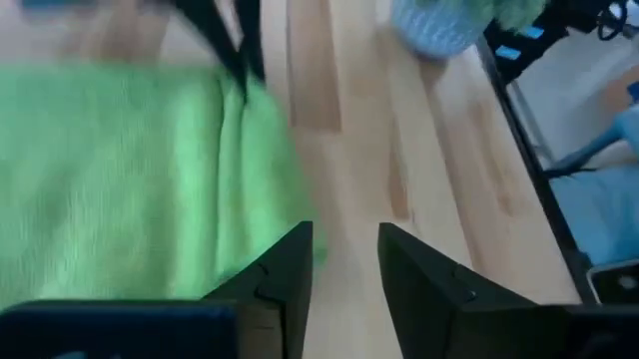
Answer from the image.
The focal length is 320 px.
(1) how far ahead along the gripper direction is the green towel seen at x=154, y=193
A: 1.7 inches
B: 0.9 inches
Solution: A: 1.7 inches
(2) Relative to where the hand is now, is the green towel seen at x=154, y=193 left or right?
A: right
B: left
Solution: B: left
